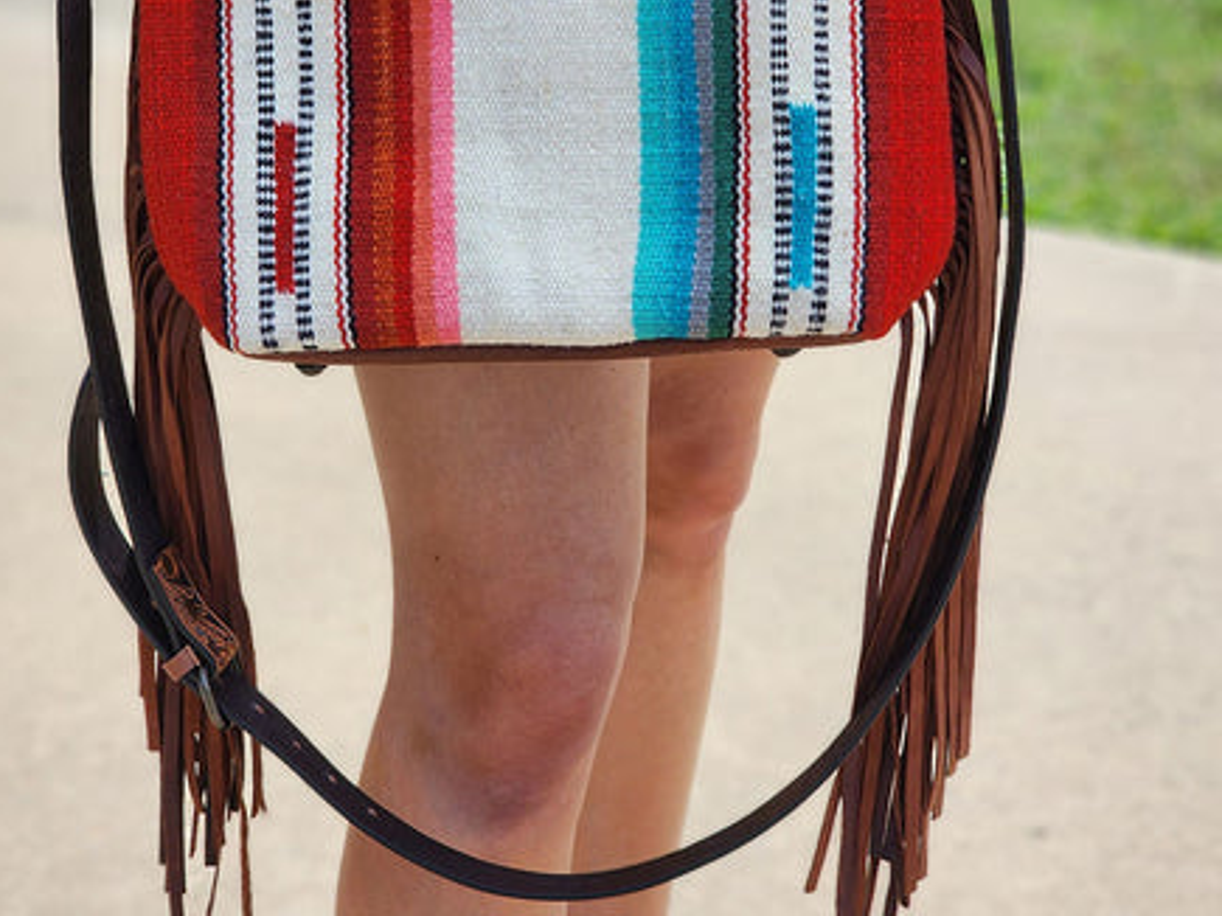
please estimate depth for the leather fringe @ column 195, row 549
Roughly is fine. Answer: 147 centimeters.
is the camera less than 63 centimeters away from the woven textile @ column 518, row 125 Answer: No.
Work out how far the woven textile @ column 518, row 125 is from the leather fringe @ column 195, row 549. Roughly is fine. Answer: 28 centimeters.
